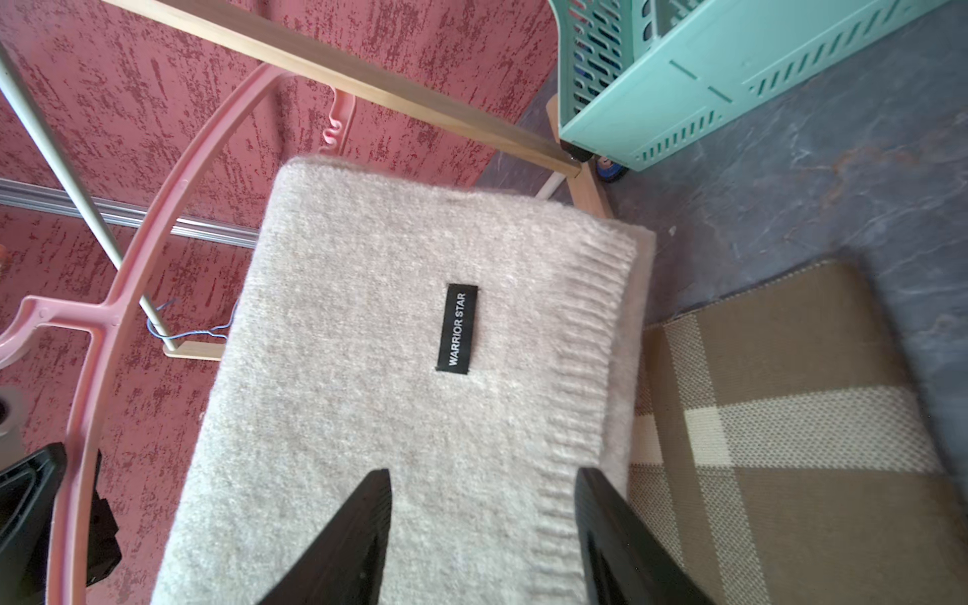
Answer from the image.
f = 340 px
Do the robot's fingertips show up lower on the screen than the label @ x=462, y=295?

yes

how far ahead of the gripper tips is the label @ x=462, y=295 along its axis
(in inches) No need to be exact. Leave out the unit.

5

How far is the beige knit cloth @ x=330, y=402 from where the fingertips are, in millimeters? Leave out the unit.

128

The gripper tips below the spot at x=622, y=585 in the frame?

no

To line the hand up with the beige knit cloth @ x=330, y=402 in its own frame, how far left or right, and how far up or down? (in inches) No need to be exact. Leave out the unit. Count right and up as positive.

-3, -2

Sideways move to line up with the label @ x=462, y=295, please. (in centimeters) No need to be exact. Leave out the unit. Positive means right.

-1

